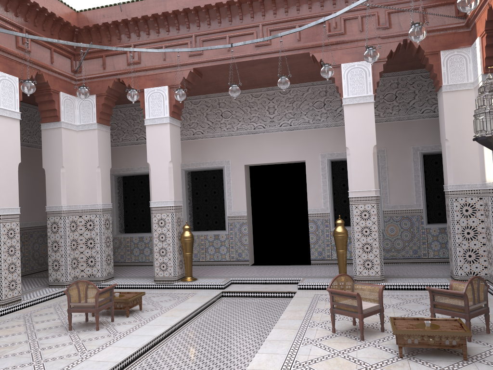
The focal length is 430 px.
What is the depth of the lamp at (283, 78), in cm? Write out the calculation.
Edges: (282, 39), (281, 89)
Real span ~ 31.6 cm
Span in the image = sqrt((282 - 281)**2 + (89 - 39)**2) = 50 px
Depth = focal length * real span / span in the image = 430 * 31.6 / 50 = 271.8 cm
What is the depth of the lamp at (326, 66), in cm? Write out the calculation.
Edges: (325, 21), (322, 76)
Real span ~ 32.5 cm
Span in the image = sqrt((325 - 322)**2 + (76 - 21)**2) = 55 px
Depth = focal length * real span / span in the image = 430 * 32.5 / 55 = 254.1 cm
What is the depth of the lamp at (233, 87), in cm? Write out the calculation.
Edges: (232, 45), (232, 97)
Real span ~ 34.2 cm
Span in the image = 97 - 45 = 52 px
Depth = focal length * real span / span in the image = 430 * 34.2 / 52 = 282.8 cm
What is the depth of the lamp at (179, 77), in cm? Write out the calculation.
Edges: (178, 52), (176, 99)
Real span ~ 32.1 cm
Span in the image = sqrt((178 - 176)**2 + (99 - 52)**2) = 47 px
Depth = focal length * real span / span in the image = 430 * 32.1 / 47 = 293.7 cm
